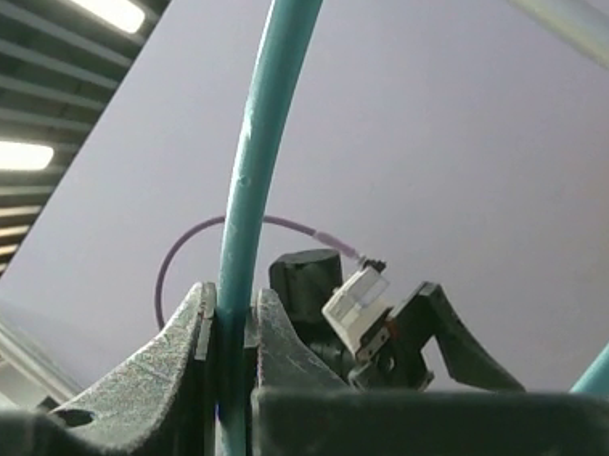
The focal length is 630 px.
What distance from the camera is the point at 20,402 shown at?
13.550 feet

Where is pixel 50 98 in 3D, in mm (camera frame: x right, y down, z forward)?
(-1301, -663, 3145)

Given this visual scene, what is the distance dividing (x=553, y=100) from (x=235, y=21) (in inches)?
18.00

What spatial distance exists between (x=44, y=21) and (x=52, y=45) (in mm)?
193

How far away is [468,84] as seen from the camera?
2.869ft

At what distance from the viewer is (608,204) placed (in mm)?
861

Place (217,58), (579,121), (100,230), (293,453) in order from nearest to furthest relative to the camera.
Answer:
(293,453) < (579,121) < (217,58) < (100,230)

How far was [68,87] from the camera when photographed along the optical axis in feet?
10.594

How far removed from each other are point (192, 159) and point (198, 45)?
0.561 ft

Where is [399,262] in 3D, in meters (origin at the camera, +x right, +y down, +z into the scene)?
(0.135, 0.050, 0.923)

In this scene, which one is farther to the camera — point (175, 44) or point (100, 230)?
point (100, 230)

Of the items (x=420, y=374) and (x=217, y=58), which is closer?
(x=420, y=374)

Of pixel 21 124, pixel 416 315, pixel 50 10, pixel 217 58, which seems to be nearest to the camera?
pixel 416 315

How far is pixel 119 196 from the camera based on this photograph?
0.990 metres

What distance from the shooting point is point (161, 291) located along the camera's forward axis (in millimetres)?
991

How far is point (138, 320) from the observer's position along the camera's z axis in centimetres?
101.1

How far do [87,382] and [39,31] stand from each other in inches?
87.19

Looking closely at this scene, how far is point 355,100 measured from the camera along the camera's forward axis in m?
0.904

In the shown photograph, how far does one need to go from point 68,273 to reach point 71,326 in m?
0.090

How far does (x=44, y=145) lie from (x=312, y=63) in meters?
2.838

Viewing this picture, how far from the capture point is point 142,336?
1.014 m

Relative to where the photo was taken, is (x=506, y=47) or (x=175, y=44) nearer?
(x=506, y=47)

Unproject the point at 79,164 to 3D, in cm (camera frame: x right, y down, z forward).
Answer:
(-36.3, -10.2, 99.6)
